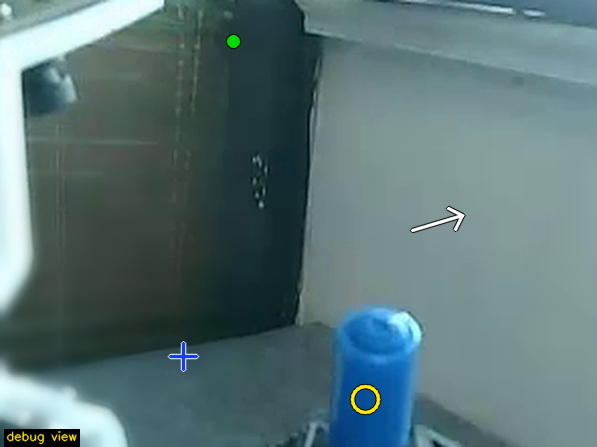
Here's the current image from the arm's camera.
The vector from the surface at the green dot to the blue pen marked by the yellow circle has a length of 63.5 cm.
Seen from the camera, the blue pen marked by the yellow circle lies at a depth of 11.5 cm.
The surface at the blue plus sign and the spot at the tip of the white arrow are 23.5 cm apart.
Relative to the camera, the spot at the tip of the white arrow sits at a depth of 61.2 cm.
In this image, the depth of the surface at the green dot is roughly 72.7 cm.
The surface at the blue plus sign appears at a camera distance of 68.8 cm.
